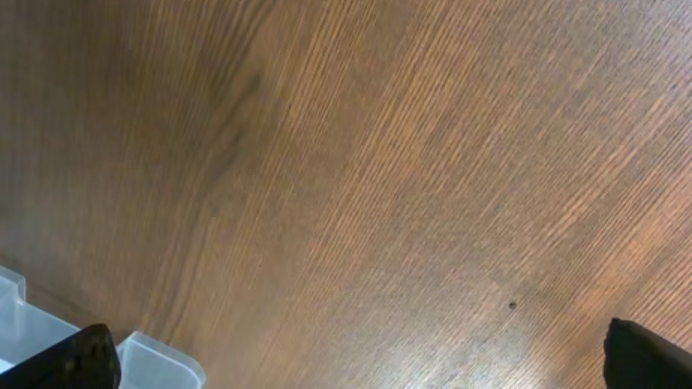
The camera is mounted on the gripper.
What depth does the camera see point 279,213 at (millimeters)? 309 millimeters
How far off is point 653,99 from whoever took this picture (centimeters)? 22.2 centimeters
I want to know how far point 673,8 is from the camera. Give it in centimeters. 20.3 centimeters
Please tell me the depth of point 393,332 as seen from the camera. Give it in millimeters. 332 millimeters
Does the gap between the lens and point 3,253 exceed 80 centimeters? nope
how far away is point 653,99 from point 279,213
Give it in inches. 8.4 inches
